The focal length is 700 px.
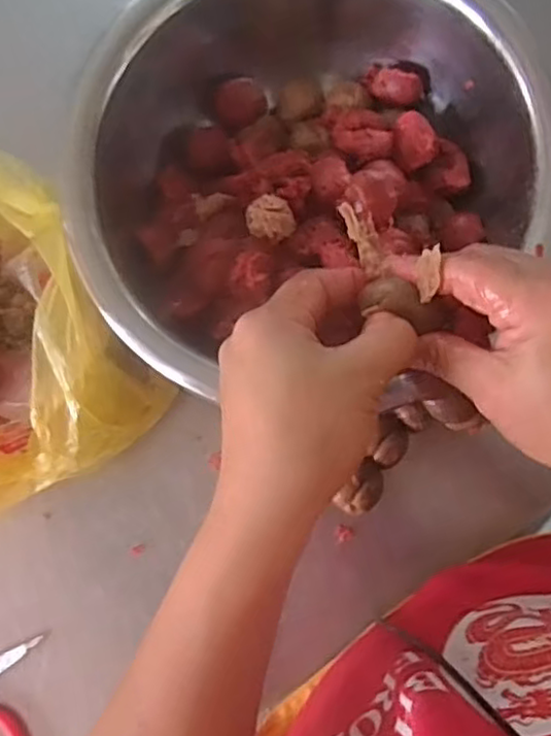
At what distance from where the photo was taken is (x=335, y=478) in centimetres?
26.4

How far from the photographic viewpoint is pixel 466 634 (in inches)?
12.71

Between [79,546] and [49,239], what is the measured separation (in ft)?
0.692

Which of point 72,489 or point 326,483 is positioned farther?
point 72,489

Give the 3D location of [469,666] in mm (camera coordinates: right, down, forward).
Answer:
(85, 130, 304)

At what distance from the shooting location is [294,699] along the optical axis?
1.431 feet

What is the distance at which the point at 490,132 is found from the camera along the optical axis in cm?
44.8

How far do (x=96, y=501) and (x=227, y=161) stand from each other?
0.251 meters

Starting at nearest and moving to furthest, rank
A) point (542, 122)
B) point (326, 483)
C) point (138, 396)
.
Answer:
point (326, 483) < point (542, 122) < point (138, 396)

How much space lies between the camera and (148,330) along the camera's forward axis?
1.306ft

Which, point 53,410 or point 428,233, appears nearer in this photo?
point 53,410

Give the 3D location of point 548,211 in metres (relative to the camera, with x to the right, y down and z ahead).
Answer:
(0.155, -0.089, 0.388)

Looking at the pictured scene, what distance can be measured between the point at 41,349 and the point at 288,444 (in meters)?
0.191

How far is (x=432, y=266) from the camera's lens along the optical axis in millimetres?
288

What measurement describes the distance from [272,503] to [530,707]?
0.125 m

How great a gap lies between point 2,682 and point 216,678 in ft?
0.888

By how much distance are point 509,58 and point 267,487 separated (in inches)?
11.94

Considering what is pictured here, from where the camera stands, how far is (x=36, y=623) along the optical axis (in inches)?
18.57

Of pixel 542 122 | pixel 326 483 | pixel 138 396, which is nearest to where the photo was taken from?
pixel 326 483

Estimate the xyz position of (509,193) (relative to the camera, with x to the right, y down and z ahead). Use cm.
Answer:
(14.7, -11.0, 43.0)

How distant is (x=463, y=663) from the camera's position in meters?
0.307

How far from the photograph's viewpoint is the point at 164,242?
461 mm

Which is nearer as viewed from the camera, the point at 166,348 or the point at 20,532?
the point at 166,348
